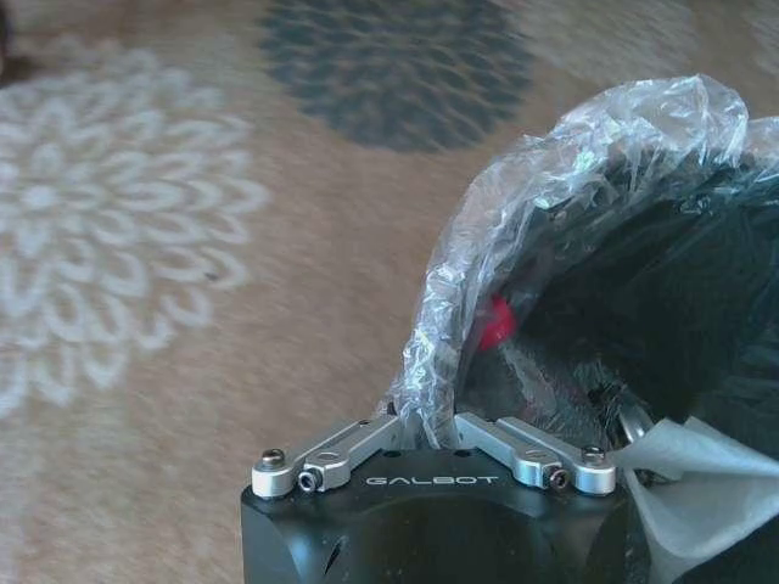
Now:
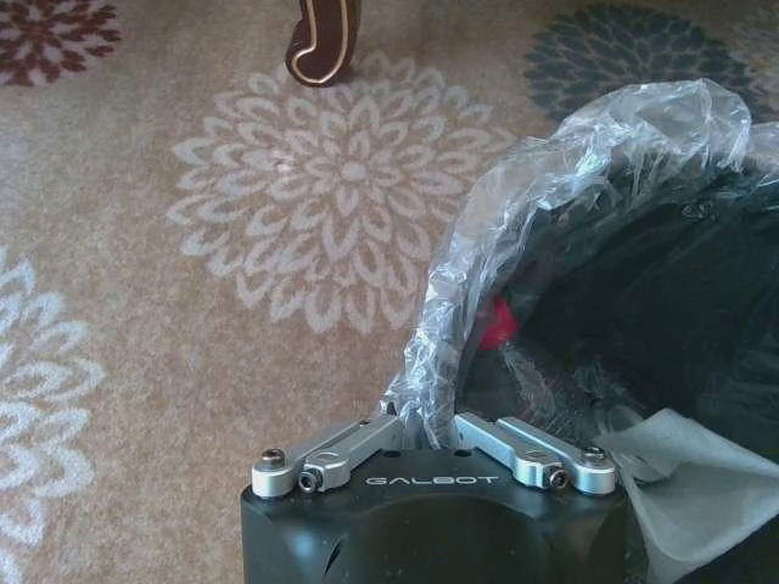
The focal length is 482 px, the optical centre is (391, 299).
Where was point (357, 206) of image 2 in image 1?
[46, 242]
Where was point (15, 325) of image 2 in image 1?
out of view
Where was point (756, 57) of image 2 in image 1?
[514, 0]
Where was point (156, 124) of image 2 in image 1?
out of view
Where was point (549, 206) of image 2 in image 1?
moved
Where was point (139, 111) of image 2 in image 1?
out of view
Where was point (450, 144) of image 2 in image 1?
[168, 143]
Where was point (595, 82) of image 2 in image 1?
[344, 45]
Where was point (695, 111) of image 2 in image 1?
moved
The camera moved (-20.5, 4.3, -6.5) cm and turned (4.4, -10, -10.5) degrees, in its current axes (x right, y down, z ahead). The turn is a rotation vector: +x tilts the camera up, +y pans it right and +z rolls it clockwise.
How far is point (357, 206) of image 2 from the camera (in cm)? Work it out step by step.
Match in image 1: (46, 242)
Lens distortion: small
Corrected for the turn = (46, 242) rotated by (-4.4, 10, 10.5) degrees = (173, 235)
Parallax in x = 173 - 357 = -184 px
Pixels from centre = 173 - 391 = -218 px
Depth = (focal length * move right - pixels from centre * move ahead) / parallax = (482 * (-20.5) - (-218) * (-6.5)) / (-184) = (-9881 - 1417) / (-184) = -11298 / (-184) = 61.4 cm
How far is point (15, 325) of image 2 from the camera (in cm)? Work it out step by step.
Match in image 1: out of view, so can't triangulate
Depth by eye ≈ 51.0 cm
